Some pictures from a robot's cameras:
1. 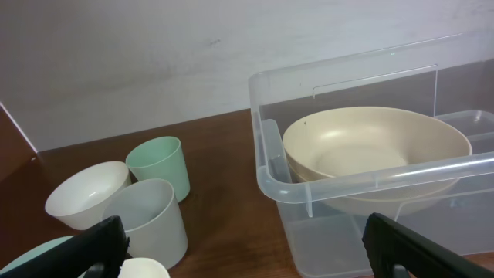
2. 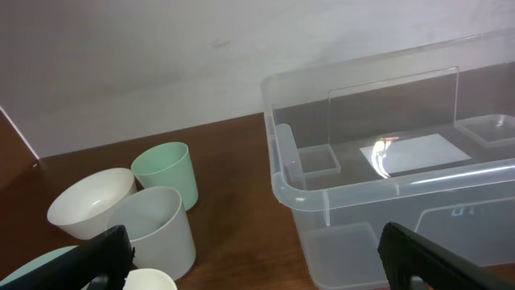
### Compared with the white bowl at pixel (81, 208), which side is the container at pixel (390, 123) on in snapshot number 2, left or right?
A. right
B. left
A

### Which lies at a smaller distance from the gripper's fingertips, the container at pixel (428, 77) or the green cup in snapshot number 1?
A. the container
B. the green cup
B

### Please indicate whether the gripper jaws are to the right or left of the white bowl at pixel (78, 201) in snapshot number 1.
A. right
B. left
A

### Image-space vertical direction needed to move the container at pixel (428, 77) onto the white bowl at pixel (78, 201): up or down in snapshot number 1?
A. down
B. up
A

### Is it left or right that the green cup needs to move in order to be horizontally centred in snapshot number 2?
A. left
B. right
B

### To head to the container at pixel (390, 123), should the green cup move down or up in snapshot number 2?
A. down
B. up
B

